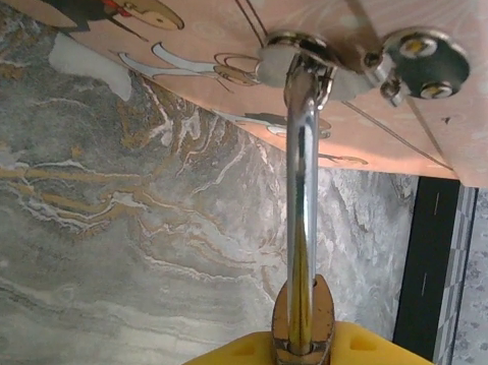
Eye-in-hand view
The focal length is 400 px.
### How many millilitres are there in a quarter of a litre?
250 millilitres

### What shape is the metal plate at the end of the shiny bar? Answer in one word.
Round

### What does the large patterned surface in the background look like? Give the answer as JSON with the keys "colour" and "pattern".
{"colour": "grey", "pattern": "marble"}

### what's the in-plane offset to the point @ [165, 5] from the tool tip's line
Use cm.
2.2 cm to the left and 7.3 cm up should do it.

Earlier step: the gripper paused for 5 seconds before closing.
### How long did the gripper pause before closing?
The gripper paused for 5 seconds before closing.

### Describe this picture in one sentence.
A gripper with yellow jaws is at a shiny metal bar attached to a pink surface with cartoon-like drawings, above a grey marble-patterned surface.

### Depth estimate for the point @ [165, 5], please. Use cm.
I'd estimate 6.3 cm.

